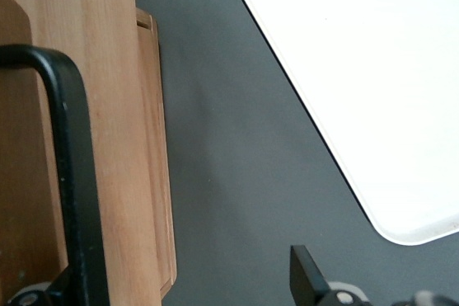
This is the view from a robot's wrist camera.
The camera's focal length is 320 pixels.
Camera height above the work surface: 364 millimetres
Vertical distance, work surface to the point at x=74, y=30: 219 millimetres
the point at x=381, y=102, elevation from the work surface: 0 millimetres
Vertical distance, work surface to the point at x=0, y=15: 265 millimetres
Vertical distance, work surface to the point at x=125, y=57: 175 millimetres
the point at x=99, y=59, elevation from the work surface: 202 millimetres
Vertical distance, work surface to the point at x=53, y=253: 264 millimetres
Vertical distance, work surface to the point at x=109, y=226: 225 millimetres
